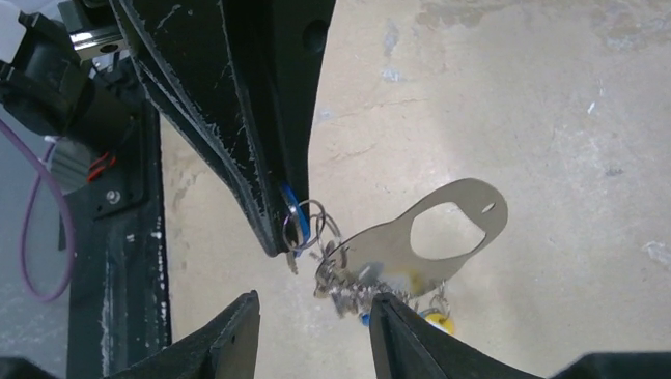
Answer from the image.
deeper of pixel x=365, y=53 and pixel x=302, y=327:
pixel x=365, y=53
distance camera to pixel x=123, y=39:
143 mm
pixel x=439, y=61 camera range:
394 mm
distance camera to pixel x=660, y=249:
286 mm
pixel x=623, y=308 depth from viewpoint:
281 mm
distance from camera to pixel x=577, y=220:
309 mm
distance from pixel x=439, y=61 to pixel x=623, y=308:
235 mm
